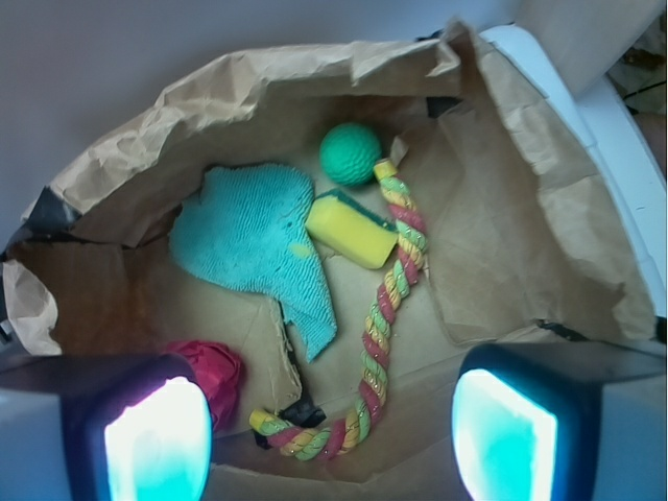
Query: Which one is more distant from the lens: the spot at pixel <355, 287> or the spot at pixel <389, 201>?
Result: the spot at pixel <355, 287>
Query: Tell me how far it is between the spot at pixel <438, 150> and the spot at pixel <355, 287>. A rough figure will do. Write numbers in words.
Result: eleven centimetres
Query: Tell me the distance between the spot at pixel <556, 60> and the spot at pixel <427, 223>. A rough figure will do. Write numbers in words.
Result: fourteen centimetres
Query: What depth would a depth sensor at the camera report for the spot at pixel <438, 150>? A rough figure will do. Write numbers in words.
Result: twenty-two centimetres
